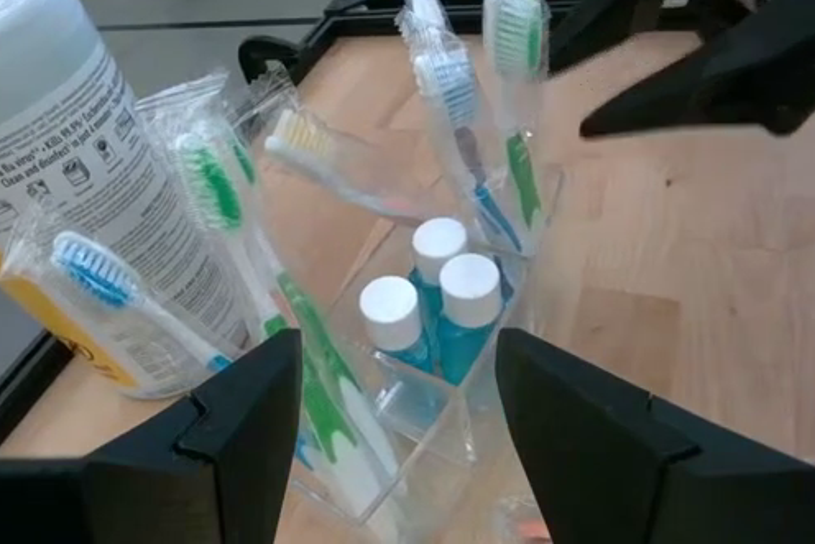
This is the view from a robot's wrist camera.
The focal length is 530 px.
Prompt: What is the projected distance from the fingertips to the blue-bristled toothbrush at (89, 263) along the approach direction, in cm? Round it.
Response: 5cm.

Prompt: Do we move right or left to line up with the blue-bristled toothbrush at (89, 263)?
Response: Left.

